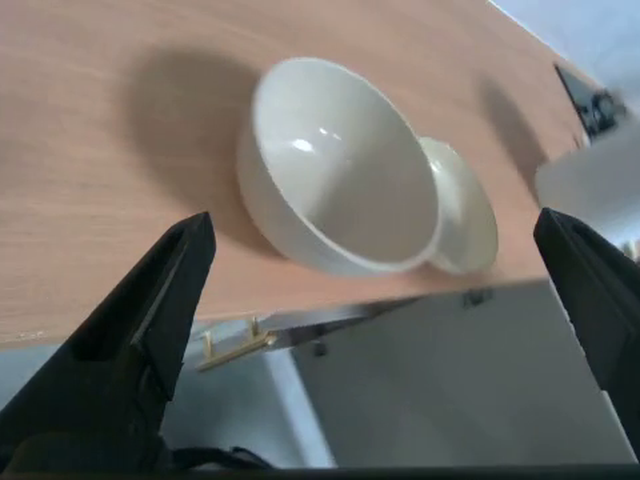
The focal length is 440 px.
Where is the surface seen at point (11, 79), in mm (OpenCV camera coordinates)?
(-156, -81, 230)

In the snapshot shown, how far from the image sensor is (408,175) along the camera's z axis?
307mm

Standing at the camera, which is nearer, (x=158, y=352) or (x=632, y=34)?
(x=158, y=352)

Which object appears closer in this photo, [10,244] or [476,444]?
[10,244]

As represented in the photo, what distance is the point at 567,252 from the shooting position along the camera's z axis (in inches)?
3.97

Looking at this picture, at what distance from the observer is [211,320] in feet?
0.835

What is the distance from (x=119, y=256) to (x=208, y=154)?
0.298 ft

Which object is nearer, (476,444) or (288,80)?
(288,80)

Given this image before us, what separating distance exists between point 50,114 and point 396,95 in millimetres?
328

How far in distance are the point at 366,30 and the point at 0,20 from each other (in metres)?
0.336

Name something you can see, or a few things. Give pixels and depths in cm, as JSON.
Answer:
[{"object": "shallow bowl", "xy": [467, 228], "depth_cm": 43.9}, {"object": "white cylinder", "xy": [626, 168], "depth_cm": 50.7}, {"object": "deep bowl", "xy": [335, 168], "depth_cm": 32.6}]

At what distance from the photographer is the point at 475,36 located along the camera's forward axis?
66.7 cm

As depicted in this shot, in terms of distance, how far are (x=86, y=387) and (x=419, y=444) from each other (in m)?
0.808

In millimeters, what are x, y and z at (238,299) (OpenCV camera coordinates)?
(-50, 36, 269)

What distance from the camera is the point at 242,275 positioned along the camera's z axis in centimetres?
27.6

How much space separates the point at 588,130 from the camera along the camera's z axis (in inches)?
35.21

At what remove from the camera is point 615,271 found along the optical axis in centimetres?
8.9

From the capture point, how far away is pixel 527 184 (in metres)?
0.601
